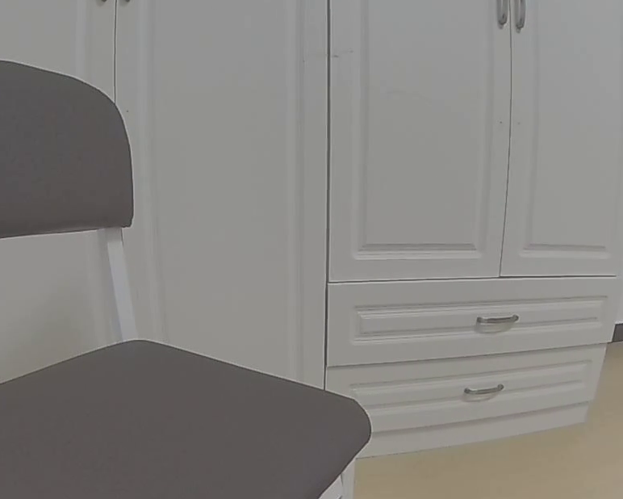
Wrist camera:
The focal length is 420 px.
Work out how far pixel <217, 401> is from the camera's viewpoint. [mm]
370 mm
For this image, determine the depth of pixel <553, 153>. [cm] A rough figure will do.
88 cm
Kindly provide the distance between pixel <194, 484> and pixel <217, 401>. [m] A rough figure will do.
0.12 m
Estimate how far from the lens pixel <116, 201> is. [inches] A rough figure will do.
21 in
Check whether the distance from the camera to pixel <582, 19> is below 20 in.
no
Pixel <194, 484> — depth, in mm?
252 mm
